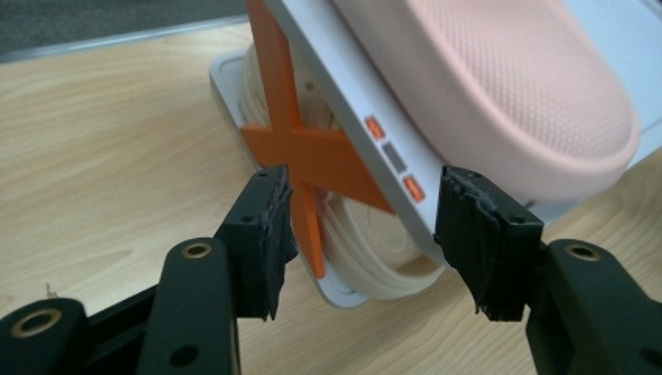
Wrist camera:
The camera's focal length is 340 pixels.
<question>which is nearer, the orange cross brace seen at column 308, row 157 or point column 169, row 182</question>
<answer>The orange cross brace seen at column 308, row 157.</answer>
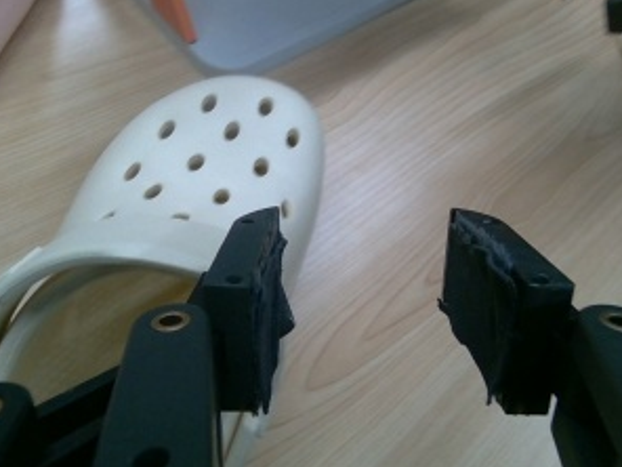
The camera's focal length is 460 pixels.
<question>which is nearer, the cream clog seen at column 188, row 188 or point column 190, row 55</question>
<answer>The cream clog seen at column 188, row 188.</answer>
